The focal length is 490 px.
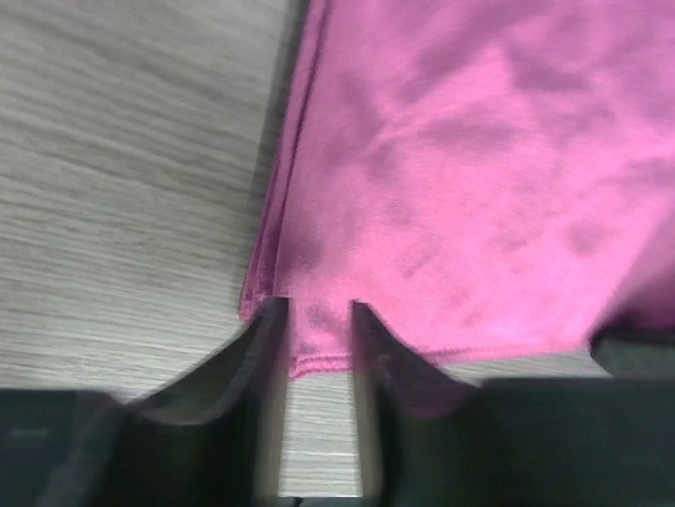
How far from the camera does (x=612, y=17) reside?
0.543 ft

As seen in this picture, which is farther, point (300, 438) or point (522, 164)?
point (300, 438)

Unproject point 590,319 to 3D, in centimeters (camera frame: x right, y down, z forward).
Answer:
(12.3, 3.2, 23.7)

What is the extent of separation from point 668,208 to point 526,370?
0.324ft

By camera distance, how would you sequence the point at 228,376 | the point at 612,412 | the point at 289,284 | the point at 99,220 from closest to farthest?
the point at 612,412 → the point at 228,376 → the point at 99,220 → the point at 289,284

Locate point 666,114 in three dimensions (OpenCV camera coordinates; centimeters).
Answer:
(13.2, -5.5, 19.4)

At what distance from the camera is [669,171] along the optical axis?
8.26 inches

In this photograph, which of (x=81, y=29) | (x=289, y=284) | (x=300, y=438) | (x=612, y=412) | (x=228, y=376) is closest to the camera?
(x=612, y=412)

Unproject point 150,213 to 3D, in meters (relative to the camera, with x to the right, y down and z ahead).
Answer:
(-0.056, -0.012, 0.144)

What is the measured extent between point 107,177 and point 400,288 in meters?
0.110

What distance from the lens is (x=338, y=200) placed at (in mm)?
162

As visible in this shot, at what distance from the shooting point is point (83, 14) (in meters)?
0.116

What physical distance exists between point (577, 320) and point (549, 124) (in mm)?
105

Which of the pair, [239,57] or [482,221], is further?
[482,221]

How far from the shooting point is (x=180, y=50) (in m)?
0.126

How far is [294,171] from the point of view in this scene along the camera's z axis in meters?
0.152

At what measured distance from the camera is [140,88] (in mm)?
127

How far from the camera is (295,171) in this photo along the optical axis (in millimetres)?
152

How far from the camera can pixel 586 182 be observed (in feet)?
0.645

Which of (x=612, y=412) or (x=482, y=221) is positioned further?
(x=482, y=221)

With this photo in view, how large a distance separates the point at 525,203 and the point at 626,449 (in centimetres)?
17.2

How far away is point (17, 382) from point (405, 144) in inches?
5.84

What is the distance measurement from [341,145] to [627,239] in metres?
0.149
